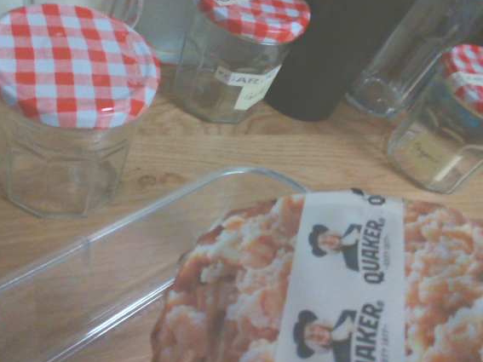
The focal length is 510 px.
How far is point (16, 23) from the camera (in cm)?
25.3
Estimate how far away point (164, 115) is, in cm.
38.3
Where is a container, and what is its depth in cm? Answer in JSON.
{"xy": [249, 12], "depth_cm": 32.2}
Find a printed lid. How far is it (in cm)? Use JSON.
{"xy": [67, 66], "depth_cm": 24.6}
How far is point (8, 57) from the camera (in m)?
0.237
